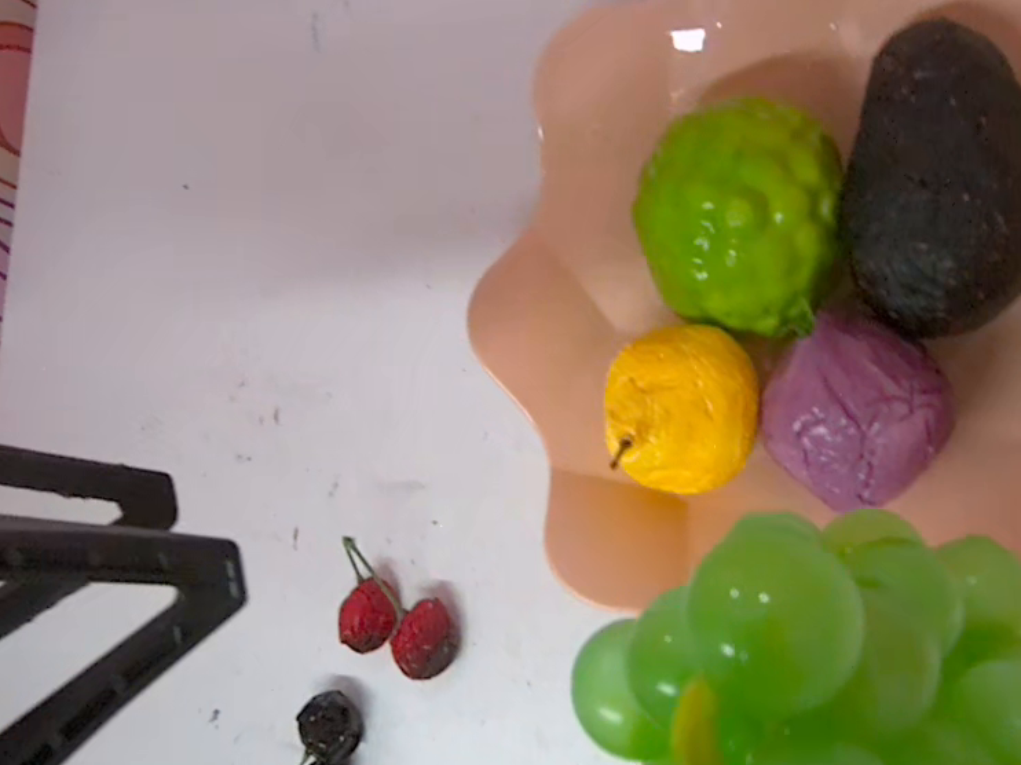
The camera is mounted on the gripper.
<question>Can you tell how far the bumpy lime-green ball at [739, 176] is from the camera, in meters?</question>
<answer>around 0.280 m</answer>
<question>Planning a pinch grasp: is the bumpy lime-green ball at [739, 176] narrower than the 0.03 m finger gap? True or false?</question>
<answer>false</answer>
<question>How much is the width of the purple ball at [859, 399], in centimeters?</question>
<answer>around 5.0 cm</answer>
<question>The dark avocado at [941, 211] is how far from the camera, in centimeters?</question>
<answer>around 26.0 cm</answer>
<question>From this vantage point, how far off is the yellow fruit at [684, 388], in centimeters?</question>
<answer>around 28.8 cm</answer>
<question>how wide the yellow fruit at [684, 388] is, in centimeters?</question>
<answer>around 4.9 cm</answer>
